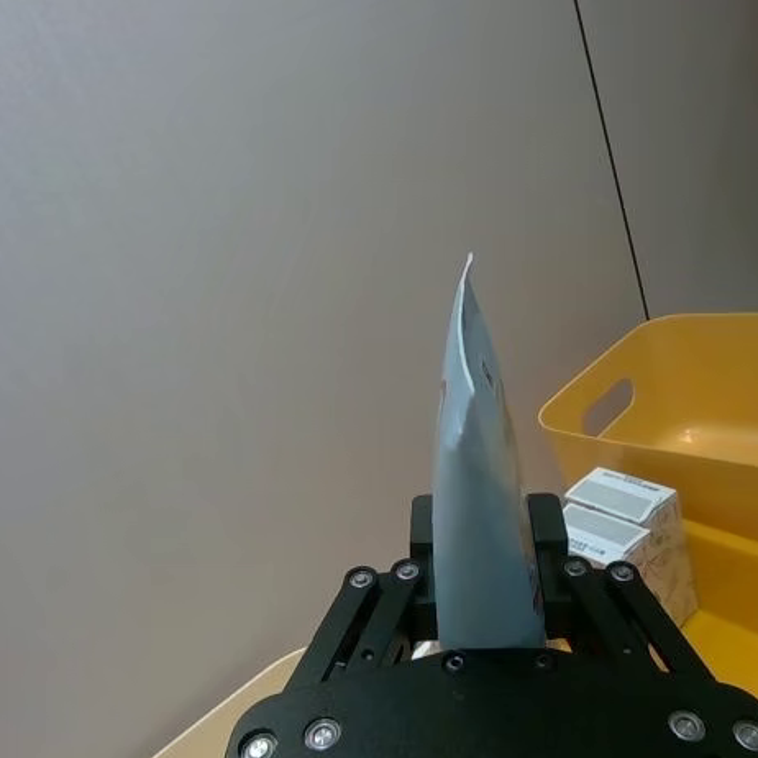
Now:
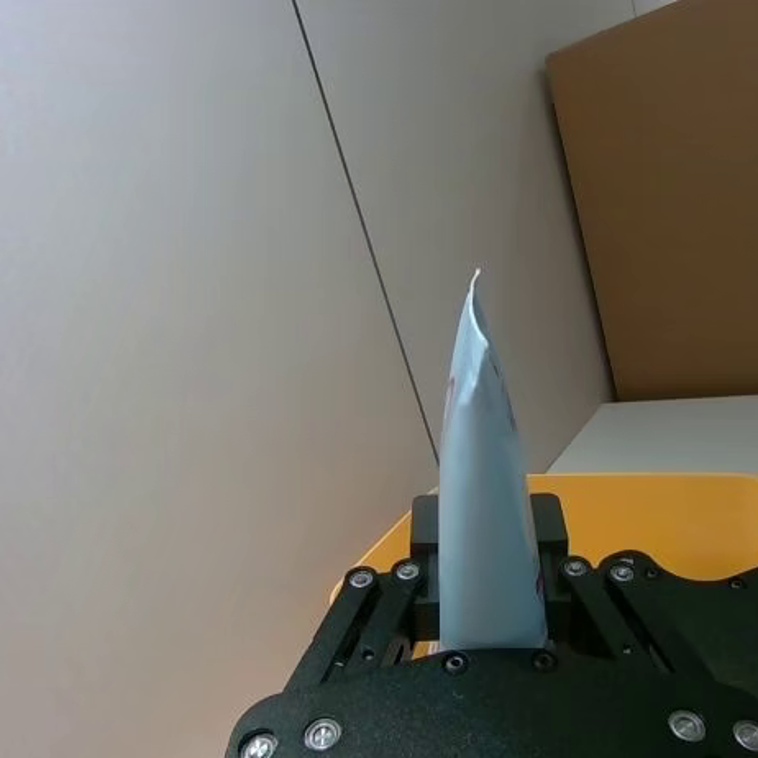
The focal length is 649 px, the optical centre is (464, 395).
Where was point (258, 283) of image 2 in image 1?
[478, 102]
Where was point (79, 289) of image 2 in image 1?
[320, 101]
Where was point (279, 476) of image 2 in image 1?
[492, 303]
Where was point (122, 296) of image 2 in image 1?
[356, 109]
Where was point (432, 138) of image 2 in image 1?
out of view
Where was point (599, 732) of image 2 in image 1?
on the gripper
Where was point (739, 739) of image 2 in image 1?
on the gripper
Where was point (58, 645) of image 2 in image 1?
[309, 430]
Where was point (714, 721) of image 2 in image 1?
on the gripper
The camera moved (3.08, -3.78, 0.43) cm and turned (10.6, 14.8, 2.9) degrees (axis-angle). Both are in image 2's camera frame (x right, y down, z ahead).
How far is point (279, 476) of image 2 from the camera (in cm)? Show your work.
Same point in image 1: (492, 303)
Lens distortion: small
Corrected for the turn = (492, 303) rotated by (-10.6, -14.8, -2.9) degrees = (321, 427)
Shift in y = 427 − 476 = -49 px
Pixels from centre = 427 − 395 = 32 px
Depth = (focal length × move down − pixels from centre × move ahead) / shift = (649 × (-3.78) − 32 × 0.43) / (-49) = (-2453.22 − 13.76) / (-49) = -2466.98 / (-49) = 50.3 cm
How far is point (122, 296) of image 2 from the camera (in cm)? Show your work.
Same point in image 1: (356, 109)
Lens distortion: small
Corrected for the turn = (356, 109) rotated by (-10.6, -14.8, -2.9) degrees = (172, 237)
Shift in y = 237 − 296 = -59 px
Pixels from centre = 237 − 395 = -158 px
Depth = (focal length × move down − pixels from centre × move ahead) / shift = (649 × (-3.78) − (-158) × 0.43) / (-59) = (-2453.22 − (-67.94)) / (-59) = -2385.28 / (-59) = 40.4 cm
